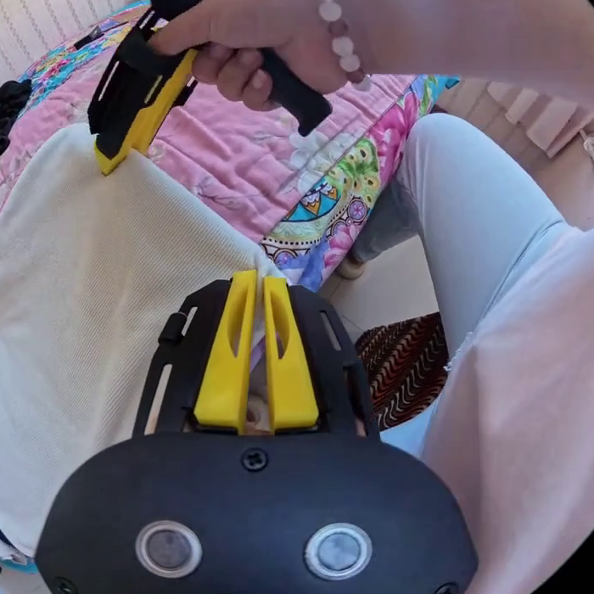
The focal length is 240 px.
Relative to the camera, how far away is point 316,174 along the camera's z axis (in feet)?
0.835

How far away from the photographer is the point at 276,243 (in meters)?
0.237

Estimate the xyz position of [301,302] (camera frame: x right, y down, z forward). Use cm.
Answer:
(0.2, 0.2, 10.3)

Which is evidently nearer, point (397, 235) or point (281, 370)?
point (281, 370)

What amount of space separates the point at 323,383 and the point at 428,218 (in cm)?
31.8

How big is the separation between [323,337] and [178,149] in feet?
0.920

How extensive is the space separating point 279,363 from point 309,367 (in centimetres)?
1.0

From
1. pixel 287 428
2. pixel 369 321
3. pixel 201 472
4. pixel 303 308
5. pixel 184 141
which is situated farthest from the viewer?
pixel 369 321

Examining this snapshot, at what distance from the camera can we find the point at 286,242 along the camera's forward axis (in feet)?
0.794

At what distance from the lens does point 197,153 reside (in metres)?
0.229

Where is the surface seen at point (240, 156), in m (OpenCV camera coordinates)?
(-0.061, -0.157, 0.233)

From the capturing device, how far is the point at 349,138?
0.272m

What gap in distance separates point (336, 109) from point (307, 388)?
355 millimetres

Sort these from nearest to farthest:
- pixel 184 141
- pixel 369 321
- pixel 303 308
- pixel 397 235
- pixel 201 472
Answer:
pixel 201 472, pixel 303 308, pixel 184 141, pixel 397 235, pixel 369 321

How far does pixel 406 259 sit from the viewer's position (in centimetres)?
84.5

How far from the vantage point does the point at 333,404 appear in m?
0.069

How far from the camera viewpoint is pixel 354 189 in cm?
28.8

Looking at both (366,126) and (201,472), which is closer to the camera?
(201,472)

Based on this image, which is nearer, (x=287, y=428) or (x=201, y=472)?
(x=201, y=472)

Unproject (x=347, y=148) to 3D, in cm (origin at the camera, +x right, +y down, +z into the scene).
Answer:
(7.1, -19.0, 27.1)

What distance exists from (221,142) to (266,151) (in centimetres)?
5.6

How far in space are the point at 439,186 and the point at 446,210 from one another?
43 mm

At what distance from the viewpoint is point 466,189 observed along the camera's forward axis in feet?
0.795
